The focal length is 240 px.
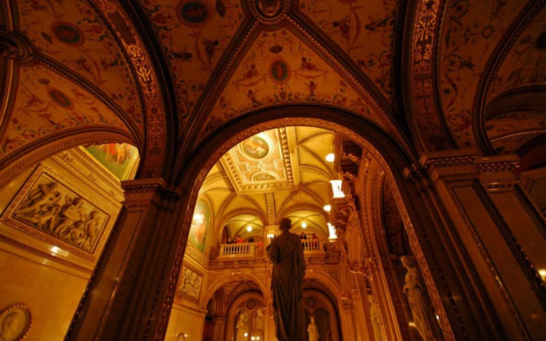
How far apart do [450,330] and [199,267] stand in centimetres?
998

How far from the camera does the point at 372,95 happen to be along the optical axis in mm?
4270

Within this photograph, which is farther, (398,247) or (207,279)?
(207,279)

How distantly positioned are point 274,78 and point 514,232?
418cm

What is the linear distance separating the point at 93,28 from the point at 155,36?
914 millimetres

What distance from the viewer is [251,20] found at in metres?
4.06

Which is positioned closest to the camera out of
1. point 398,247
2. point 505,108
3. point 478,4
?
point 478,4

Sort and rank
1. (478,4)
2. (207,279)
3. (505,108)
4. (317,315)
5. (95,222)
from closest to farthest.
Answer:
(478,4) < (505,108) < (95,222) < (207,279) < (317,315)

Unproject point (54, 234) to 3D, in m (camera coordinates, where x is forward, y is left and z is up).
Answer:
(5.67, 5.10, -1.49)

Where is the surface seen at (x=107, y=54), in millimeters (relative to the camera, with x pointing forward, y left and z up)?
(4133, 2821, 1972)

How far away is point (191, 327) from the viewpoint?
951 centimetres

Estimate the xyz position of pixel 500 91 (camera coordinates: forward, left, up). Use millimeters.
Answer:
(3873, -3636, 1270)

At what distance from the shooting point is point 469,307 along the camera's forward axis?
250cm

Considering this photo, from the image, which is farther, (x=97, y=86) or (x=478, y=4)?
(x=97, y=86)

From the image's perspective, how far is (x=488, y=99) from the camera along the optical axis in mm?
3791

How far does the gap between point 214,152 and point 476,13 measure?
180 inches

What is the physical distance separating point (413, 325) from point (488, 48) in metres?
4.76

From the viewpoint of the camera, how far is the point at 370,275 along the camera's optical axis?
5.98m

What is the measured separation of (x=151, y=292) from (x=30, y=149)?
4.71 m

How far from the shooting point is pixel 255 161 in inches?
397

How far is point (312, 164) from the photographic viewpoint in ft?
33.6

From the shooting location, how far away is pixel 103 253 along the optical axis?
10.7 ft

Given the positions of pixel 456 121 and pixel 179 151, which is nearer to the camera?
pixel 456 121
